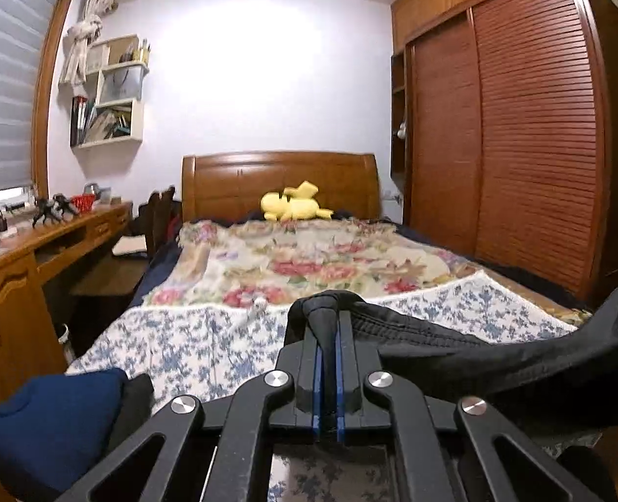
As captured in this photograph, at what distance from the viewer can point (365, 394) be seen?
0.244 ft

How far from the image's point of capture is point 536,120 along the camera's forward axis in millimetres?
852

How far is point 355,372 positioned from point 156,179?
218.9 cm

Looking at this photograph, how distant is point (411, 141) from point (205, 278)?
149.9cm

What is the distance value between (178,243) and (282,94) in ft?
4.123

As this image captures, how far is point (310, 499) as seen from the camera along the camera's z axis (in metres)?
0.298

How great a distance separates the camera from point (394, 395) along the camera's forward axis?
0.069 m

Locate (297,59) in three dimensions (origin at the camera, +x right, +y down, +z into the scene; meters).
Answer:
(-0.108, -1.392, 1.900)

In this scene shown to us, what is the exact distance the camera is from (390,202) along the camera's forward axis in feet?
7.415

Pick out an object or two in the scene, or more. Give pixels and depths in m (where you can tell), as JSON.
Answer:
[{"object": "large black garment", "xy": [533, 358]}, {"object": "yellow plush", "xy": [296, 206], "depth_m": 1.869}, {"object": "flowered blanket", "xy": [313, 265], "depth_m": 1.291}, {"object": "cluttered desk", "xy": [19, 260]}, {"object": "blue-floral sheet", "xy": [190, 338], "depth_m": 0.714}, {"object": "wardrobe", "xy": [533, 137], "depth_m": 0.885}]

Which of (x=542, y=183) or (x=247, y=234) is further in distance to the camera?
(x=247, y=234)

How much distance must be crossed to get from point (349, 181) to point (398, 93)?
80.6 cm

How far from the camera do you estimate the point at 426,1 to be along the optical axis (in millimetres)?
1466

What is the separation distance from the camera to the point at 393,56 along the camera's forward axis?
1972 mm

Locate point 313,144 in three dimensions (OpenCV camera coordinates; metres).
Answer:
(0.026, -0.757, 2.078)

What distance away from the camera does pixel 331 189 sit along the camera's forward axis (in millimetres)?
2067

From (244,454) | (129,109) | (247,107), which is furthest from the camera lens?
(247,107)

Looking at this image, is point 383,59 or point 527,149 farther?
point 383,59
